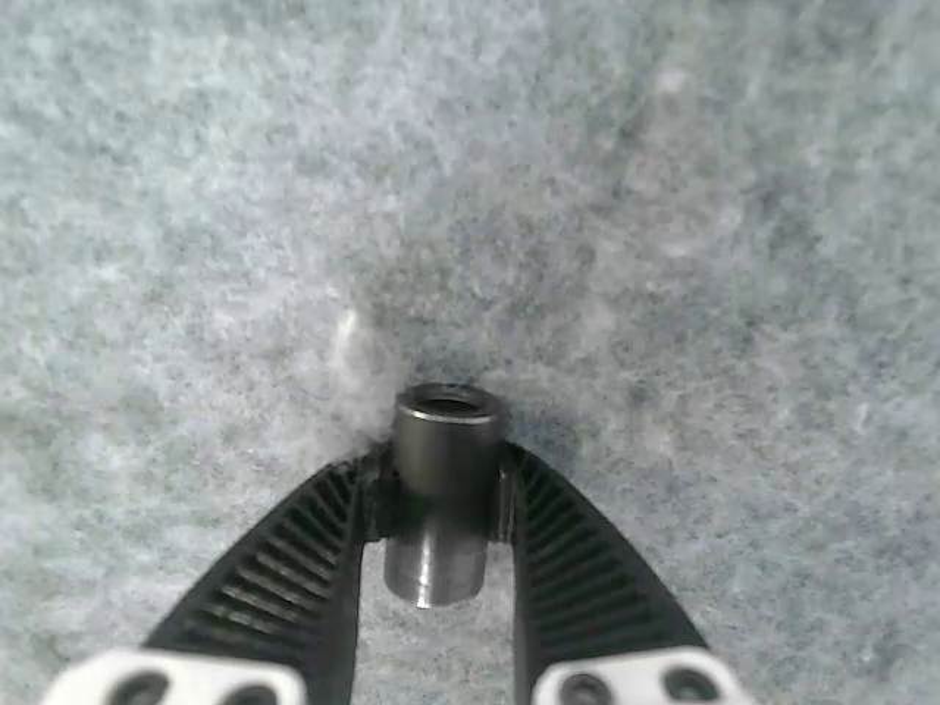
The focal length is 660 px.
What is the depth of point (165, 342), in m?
0.116
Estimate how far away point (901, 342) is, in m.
0.111
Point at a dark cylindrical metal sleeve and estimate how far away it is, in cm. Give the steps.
Position in the image: (448, 425)
Edges: (436, 605), (451, 385)
Size in the image = √((451 − 436)² + (605 − 385)²) = 221 px
Physical size ≈ 3.7 cm
Depth = focal length × physical size ÷ size in the image = 660 × 3.7 ÷ 221 = 11.0 cm
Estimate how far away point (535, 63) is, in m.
0.100
